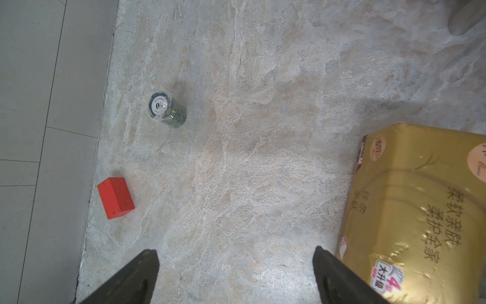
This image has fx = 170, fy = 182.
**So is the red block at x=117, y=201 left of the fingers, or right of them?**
Left, that's it.

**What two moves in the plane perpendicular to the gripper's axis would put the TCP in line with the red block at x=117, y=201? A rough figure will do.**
Move 19 centimeters to the left and 9 centimeters down.

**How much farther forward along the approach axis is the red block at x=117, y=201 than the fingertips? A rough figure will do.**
The red block at x=117, y=201 is 15 centimeters ahead.

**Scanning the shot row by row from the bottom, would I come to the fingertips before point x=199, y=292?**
No.

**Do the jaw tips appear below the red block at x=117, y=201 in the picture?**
Yes.

